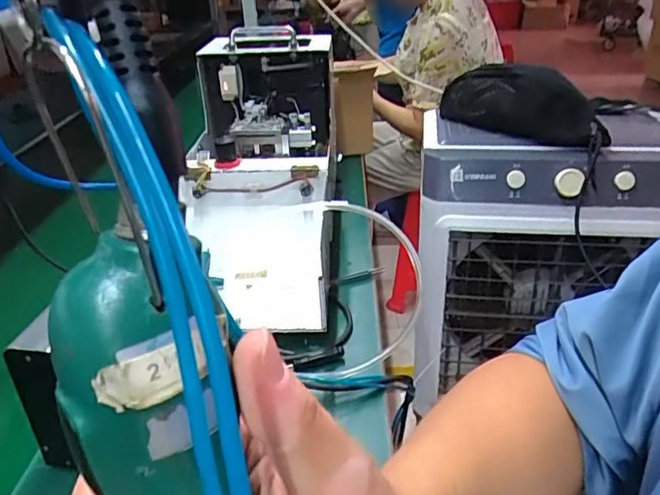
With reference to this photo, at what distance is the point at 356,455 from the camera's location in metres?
0.18

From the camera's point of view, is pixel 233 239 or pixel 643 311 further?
pixel 233 239

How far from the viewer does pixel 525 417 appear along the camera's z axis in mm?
329

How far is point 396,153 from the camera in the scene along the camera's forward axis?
65.87 inches

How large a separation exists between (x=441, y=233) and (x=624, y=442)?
0.53 meters

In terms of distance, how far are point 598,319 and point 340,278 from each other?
47.2 cm

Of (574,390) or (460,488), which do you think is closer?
(460,488)

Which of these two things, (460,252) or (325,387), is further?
(460,252)

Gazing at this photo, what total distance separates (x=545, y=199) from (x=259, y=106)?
445 millimetres

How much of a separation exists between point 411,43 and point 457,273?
75.1 cm

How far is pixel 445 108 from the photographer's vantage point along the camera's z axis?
3.001 ft

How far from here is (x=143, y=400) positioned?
0.455 feet

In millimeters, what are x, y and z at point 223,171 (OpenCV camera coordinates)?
(-147, -106, 761)

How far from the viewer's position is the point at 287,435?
167 millimetres

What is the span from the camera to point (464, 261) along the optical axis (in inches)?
33.84

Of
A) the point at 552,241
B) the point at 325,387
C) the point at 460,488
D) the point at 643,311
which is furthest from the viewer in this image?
the point at 552,241

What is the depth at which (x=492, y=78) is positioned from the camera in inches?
33.73

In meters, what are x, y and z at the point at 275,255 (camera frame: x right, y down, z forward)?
(-0.074, 0.010, 0.747)

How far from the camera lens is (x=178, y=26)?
2.39 m

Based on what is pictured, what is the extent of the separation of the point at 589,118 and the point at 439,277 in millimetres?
317

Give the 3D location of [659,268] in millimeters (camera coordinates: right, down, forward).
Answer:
(196, 12, 327)

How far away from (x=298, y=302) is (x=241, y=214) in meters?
0.15

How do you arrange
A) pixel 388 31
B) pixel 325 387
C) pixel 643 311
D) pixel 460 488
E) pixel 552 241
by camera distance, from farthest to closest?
1. pixel 388 31
2. pixel 552 241
3. pixel 325 387
4. pixel 643 311
5. pixel 460 488
